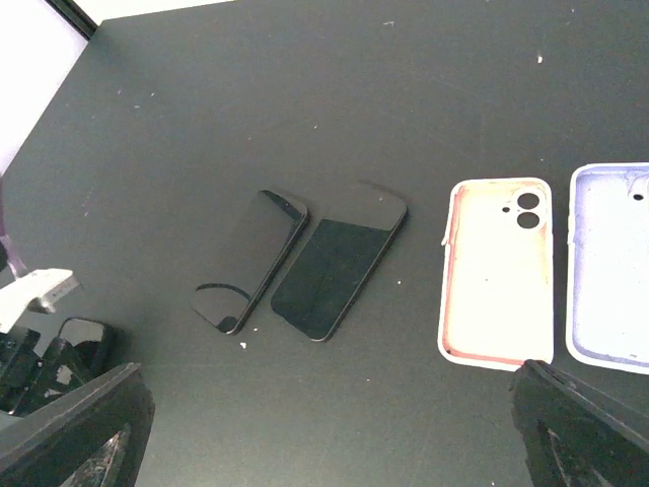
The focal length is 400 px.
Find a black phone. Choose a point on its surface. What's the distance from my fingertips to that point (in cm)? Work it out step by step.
Where the fingertips would meet: pixel (332, 383), depth ≈ 9.6 cm
Black phone: pixel (357, 230), depth ≈ 36.3 cm
Ahead = object depth - fingertip depth = 36.3 - 9.6 = 26.7 cm
Right of the fingertips ≈ 3.1 cm
Down from the fingertips ≈ -4.6 cm
Total distance = √(ahead² + right² + down²) = √(26.7² + 3.1² + (-4.6)²) = 27.3 cm
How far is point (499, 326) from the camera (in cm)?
28.9
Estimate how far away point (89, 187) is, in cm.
56.3
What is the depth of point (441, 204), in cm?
34.7
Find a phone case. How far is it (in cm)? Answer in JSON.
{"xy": [497, 288], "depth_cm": 30.0}
